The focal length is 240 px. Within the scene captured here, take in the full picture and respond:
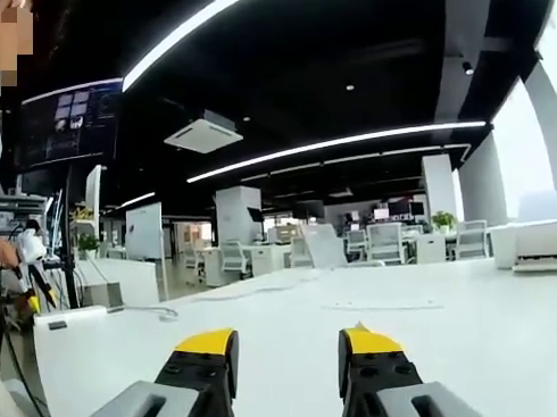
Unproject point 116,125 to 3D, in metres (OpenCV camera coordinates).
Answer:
(-0.645, -0.339, 0.753)

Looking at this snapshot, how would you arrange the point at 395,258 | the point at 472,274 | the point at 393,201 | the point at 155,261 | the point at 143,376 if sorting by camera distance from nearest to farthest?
1. the point at 143,376
2. the point at 472,274
3. the point at 155,261
4. the point at 395,258
5. the point at 393,201

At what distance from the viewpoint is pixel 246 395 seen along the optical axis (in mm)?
205

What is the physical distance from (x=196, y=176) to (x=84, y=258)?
3044 millimetres

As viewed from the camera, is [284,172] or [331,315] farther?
[284,172]

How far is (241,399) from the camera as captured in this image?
198 mm

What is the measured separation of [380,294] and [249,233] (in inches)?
182.97

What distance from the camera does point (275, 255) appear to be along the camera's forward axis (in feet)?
12.617

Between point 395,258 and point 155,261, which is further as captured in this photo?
point 395,258

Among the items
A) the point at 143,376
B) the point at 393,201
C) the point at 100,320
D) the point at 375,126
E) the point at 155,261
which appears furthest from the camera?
the point at 393,201

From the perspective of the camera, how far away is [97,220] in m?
2.641

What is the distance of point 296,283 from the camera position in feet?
2.810

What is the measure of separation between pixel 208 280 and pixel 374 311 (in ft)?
14.217

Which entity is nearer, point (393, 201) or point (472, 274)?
point (472, 274)

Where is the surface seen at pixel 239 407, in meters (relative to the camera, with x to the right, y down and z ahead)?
(-0.044, 0.206, 0.184)

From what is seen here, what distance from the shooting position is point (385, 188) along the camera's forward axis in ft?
17.044

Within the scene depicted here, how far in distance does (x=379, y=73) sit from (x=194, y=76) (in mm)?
2191

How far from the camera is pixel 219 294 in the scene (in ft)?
2.349

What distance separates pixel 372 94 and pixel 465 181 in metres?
3.661

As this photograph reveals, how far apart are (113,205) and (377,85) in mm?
5801

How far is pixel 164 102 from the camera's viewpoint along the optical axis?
107.01 inches

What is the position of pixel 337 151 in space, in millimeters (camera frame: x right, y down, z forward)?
(1180, -1168, 4683)

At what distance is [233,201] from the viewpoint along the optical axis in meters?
5.228
